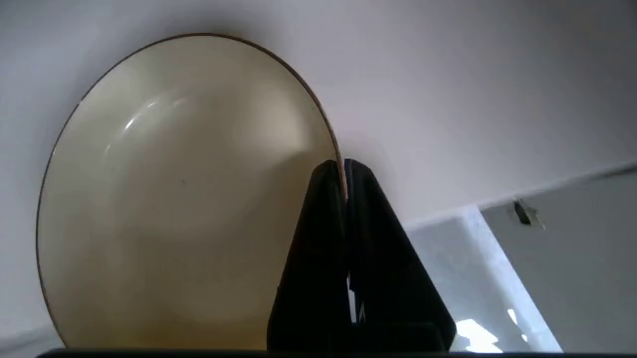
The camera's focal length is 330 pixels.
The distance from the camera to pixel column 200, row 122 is 18.0 cm.
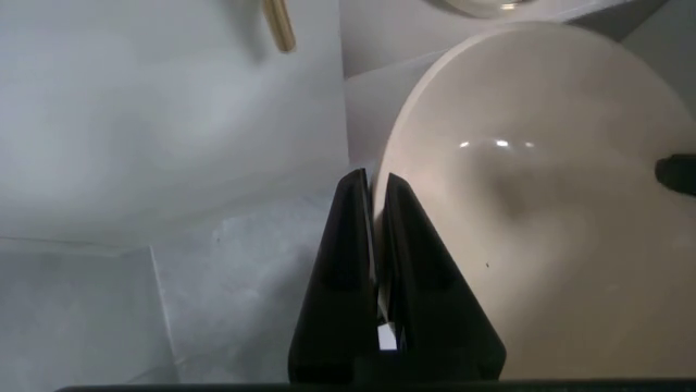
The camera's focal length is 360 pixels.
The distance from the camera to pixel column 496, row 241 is 19.0 cm.
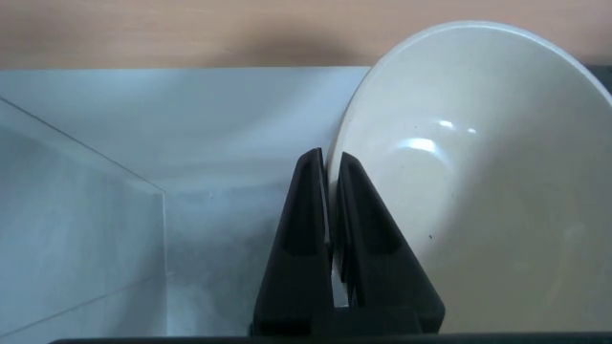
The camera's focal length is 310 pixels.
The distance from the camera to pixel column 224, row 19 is 21.9 cm.
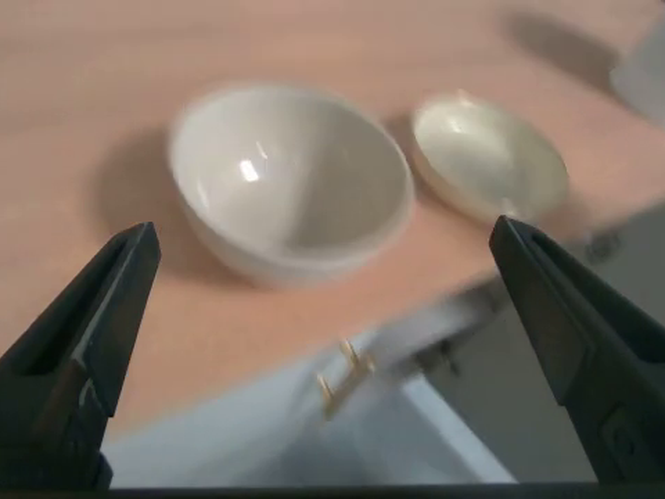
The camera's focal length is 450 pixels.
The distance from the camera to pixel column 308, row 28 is 47.7 cm.
